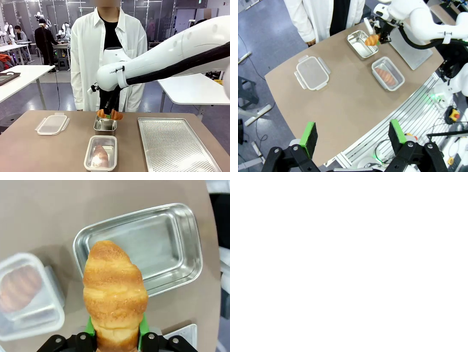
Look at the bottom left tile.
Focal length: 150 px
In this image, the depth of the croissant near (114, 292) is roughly 10.5 cm.
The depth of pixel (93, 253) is 11.6 cm.
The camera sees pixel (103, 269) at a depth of 10.8 cm.
